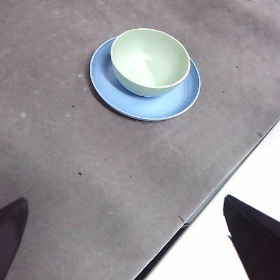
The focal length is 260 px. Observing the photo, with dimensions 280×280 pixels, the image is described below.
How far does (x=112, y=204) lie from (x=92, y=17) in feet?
1.318

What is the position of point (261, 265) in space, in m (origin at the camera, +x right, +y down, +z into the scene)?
(0.042, 0.044, 0.096)

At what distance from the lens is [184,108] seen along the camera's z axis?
17.76 inches

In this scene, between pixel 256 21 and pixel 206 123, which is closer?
pixel 206 123

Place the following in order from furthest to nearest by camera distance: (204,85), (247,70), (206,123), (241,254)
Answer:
(247,70) > (204,85) > (206,123) > (241,254)

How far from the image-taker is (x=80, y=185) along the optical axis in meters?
0.374

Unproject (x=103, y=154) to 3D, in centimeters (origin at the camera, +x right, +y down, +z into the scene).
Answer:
(-5.7, 2.2, 40.4)

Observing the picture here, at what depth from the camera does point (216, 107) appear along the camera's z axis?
49.3cm

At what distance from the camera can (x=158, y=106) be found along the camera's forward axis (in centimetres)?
46.2

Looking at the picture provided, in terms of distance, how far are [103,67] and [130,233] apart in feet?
0.955

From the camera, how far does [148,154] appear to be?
0.418m

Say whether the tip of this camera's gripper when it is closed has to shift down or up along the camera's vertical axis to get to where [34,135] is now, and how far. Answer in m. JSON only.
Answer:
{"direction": "up", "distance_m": 0.037}

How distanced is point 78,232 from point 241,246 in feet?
0.908

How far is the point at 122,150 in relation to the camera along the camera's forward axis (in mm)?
414

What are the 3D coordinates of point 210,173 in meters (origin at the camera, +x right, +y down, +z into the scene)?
(0.111, 0.053, 0.421)

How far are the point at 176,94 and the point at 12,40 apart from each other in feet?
1.056

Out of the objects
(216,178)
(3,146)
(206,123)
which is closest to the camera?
(3,146)

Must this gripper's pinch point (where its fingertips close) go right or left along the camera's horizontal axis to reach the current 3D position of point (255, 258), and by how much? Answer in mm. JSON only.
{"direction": "right", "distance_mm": 47}

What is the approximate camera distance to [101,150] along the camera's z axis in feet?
1.335

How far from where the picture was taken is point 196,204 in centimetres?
39.2

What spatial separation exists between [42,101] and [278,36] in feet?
1.801

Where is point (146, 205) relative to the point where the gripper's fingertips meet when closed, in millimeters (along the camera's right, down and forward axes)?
(15, 63, 255)

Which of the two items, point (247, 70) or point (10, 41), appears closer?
point (10, 41)

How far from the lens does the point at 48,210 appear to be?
1.150 ft

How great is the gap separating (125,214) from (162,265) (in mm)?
78

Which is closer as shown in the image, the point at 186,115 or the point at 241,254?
the point at 241,254

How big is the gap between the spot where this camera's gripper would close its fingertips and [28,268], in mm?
262
